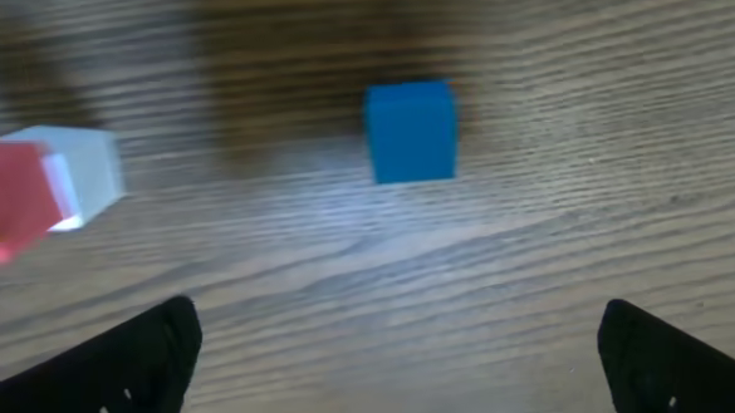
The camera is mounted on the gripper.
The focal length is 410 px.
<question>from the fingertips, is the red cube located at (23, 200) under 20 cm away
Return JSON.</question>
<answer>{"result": true}</answer>
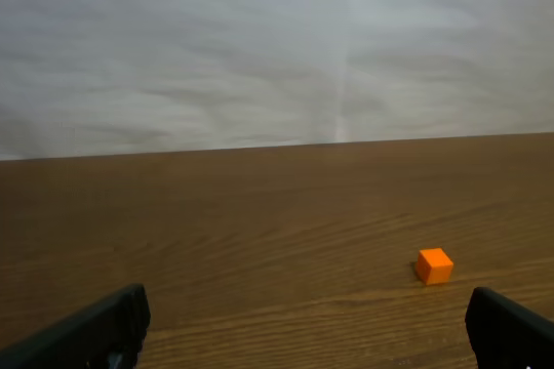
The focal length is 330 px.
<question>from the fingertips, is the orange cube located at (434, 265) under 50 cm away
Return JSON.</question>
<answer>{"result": true}</answer>
